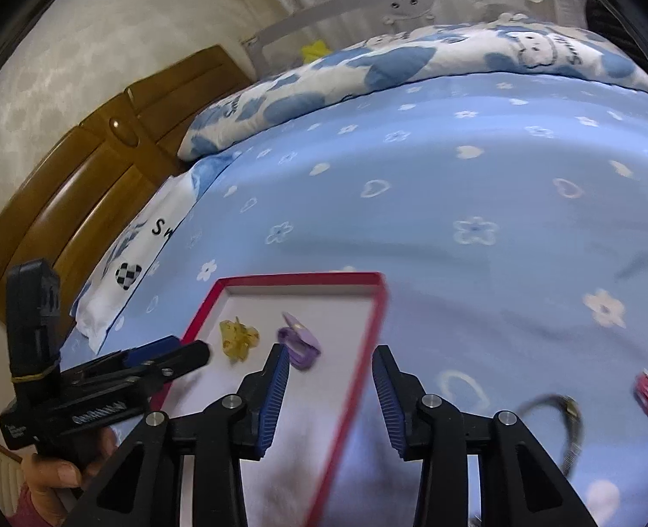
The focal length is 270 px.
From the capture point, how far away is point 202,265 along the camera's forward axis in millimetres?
405

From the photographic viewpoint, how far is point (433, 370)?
0.158 metres

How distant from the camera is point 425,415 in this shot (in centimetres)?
6.7

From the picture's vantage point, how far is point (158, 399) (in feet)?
0.726

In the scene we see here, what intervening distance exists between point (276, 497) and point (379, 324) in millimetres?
156

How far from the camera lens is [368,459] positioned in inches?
5.28

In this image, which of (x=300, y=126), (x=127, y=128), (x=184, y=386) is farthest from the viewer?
(x=127, y=128)

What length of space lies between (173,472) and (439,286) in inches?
8.16

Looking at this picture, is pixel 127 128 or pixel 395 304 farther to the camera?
pixel 127 128

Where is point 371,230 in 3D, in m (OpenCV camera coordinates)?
(0.051, -0.036, 0.277)

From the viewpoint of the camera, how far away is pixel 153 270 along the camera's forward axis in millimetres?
520

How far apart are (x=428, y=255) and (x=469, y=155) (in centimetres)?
17.9

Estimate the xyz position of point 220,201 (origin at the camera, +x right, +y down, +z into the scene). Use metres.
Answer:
(-0.234, -0.144, 0.558)

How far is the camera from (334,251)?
0.281m

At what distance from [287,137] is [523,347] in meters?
0.676

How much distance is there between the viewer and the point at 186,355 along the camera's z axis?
14.1 cm

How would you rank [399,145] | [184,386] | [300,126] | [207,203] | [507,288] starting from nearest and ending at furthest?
[507,288]
[184,386]
[399,145]
[207,203]
[300,126]

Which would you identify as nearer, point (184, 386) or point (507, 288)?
point (507, 288)

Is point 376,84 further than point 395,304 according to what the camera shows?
Yes

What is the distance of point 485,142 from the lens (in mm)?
290

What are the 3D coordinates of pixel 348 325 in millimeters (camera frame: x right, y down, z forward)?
(20, 51, 212)

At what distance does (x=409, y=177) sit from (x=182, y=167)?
0.994 m

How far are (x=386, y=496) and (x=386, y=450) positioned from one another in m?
0.033
